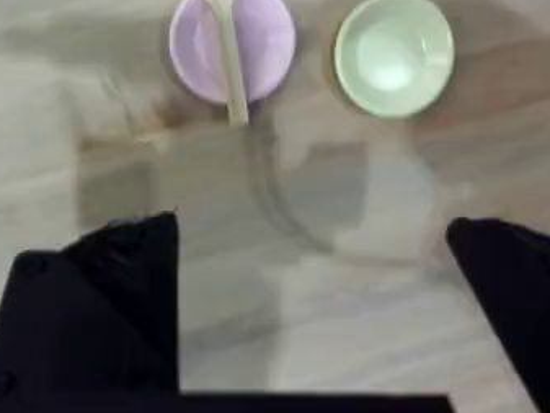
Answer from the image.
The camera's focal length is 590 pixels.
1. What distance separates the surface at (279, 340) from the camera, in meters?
About 0.42 meters from the camera.
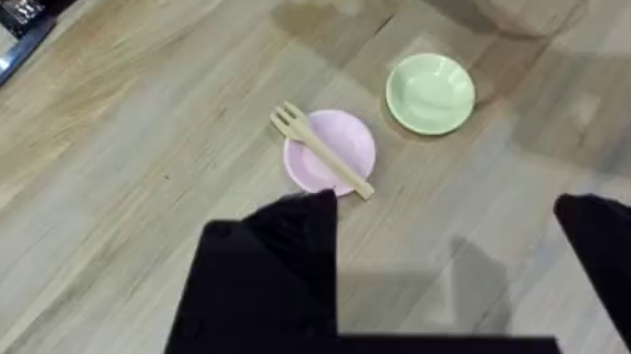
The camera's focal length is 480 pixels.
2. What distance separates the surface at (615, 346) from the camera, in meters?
About 0.37 meters from the camera.
